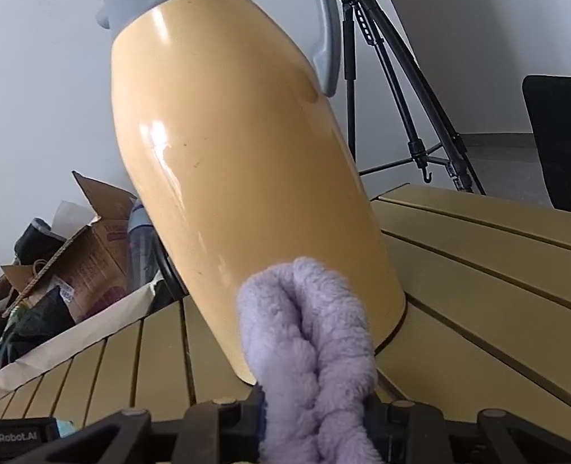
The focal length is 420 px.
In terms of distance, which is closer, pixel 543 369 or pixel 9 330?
pixel 543 369

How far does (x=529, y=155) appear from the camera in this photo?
2116mm

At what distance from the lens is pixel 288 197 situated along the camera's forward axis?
22.7 centimetres

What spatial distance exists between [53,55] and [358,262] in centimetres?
108.4

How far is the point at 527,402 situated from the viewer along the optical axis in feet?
0.533

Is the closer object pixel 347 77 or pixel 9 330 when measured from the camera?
pixel 9 330

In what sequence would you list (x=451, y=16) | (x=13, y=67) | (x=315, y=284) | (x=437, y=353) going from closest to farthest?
(x=315, y=284) → (x=437, y=353) → (x=13, y=67) → (x=451, y=16)

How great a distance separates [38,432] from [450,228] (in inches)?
14.80

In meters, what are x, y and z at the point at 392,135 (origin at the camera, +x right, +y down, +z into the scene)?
(0.303, -0.281, 1.158)

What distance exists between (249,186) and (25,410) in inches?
17.13

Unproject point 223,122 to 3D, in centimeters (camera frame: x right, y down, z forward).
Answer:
(-3.2, -5.8, 21.3)

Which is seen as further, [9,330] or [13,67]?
[13,67]

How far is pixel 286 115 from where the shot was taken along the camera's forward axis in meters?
0.223

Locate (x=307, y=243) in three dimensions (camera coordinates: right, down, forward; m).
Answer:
(0.012, 0.006, 0.234)

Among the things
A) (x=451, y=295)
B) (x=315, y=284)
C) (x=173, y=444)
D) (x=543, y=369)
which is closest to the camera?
(x=173, y=444)

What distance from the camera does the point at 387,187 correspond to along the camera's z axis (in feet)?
3.572

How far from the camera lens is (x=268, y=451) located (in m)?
0.090

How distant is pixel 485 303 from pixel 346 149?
0.136 meters

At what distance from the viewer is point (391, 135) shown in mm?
1157

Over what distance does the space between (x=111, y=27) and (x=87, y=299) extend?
0.544m

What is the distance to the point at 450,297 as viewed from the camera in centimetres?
27.8

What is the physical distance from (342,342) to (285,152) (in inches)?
5.28

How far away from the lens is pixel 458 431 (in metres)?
0.079
